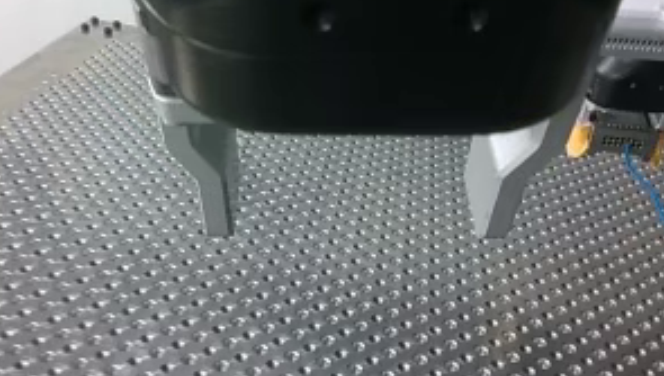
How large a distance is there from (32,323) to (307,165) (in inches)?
11.50

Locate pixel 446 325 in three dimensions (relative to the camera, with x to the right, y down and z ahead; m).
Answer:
(0.079, 0.095, 0.476)

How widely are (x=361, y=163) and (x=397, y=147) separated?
0.057 meters

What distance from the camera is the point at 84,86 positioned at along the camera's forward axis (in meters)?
0.715

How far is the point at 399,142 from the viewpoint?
705 millimetres

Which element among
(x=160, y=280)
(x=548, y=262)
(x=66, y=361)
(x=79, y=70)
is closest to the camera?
(x=66, y=361)

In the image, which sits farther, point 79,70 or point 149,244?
point 79,70

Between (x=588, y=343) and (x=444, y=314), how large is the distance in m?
0.098

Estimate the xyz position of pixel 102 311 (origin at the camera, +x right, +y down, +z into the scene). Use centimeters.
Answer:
(-14.7, 7.9, 43.5)

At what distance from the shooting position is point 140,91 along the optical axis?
2.386ft

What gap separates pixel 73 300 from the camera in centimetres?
44.2

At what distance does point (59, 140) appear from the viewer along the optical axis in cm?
61.2

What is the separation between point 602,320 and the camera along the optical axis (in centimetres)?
49.9

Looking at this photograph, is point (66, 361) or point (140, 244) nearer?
point (66, 361)

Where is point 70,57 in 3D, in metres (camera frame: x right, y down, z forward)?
(-0.300, -0.150, 0.776)

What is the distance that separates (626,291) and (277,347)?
284 millimetres

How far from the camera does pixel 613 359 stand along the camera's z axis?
46.6cm

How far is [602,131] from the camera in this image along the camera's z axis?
514 mm

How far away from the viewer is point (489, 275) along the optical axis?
1.730 ft

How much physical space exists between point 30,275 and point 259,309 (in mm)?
156

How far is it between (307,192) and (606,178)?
312 millimetres

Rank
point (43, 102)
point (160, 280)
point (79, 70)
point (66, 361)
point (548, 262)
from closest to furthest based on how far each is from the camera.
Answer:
point (66, 361) < point (160, 280) < point (548, 262) < point (43, 102) < point (79, 70)
